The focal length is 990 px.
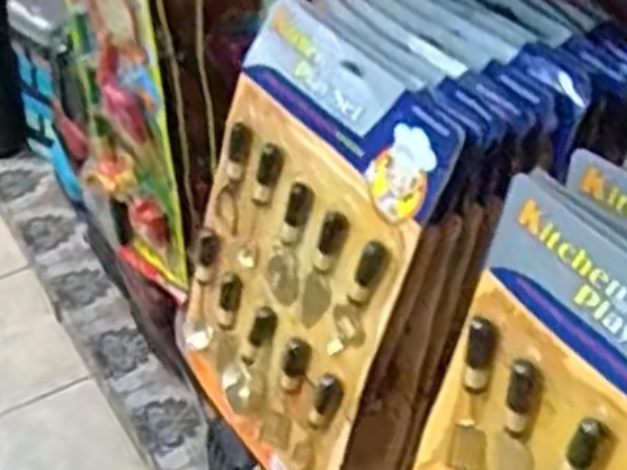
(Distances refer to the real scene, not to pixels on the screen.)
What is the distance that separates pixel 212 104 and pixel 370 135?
0.55 metres

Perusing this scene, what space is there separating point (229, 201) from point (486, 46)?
1.034ft

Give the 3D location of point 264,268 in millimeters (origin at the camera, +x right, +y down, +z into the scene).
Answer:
(-47, 32, 951)

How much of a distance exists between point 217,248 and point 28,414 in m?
1.23

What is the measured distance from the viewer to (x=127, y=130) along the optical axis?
1.42 m

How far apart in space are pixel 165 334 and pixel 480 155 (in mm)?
1256

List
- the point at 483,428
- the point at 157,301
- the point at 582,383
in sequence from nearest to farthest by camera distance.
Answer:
the point at 582,383 < the point at 483,428 < the point at 157,301

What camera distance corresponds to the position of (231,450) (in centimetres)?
140.0

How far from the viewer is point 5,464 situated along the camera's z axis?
2.02 m

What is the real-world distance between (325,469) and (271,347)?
0.13 m

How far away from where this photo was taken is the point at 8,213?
8.393 ft

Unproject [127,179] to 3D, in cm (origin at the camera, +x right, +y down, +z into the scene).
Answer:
(-27.7, -8.3, 147.7)

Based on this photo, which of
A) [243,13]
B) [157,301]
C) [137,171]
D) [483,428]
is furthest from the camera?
[157,301]

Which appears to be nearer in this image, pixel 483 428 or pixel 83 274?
pixel 483 428

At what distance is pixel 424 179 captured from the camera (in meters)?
0.77

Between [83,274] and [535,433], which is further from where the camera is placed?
[83,274]

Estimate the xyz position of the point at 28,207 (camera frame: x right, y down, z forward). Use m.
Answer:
(-0.719, -0.069, 2.504)

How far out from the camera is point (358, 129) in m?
0.84

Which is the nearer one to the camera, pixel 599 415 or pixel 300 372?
pixel 599 415

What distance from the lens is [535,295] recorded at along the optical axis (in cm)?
69.3

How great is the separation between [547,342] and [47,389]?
1.62 m

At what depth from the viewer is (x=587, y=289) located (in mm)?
650

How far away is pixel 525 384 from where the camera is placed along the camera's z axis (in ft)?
2.35
